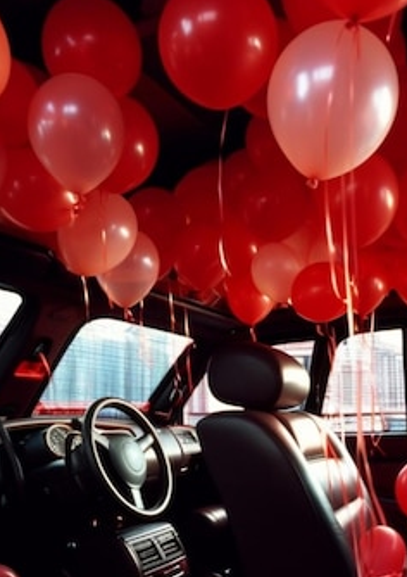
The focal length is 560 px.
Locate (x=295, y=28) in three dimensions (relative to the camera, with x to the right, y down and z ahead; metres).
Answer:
(0.26, -0.71, 1.73)

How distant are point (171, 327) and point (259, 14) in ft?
7.68

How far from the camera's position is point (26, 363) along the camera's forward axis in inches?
110

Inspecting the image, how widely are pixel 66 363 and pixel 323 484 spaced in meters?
1.78

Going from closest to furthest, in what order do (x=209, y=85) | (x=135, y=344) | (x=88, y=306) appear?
(x=209, y=85) → (x=88, y=306) → (x=135, y=344)

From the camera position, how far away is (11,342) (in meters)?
2.74

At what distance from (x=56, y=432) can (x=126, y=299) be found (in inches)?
25.4

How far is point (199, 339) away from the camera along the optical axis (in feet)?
13.0

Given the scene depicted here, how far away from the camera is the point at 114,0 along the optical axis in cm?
189

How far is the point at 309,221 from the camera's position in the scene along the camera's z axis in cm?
242

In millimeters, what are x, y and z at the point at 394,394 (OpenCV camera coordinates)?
(1202, 672, 3461)

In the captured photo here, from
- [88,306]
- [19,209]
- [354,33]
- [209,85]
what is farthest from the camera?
[88,306]

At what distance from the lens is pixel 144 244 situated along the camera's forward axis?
2282 mm

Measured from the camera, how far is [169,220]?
242 cm

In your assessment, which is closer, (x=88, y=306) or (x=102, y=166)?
(x=102, y=166)

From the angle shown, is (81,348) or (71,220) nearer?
(71,220)

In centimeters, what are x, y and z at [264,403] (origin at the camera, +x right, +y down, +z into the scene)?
(22, 42, 200)

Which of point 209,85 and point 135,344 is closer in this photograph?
point 209,85

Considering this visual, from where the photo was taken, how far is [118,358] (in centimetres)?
357

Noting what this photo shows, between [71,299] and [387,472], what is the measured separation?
2.10m

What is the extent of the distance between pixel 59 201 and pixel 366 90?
101 centimetres

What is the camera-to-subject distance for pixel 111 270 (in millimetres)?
2213

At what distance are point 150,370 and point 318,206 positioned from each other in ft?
6.60
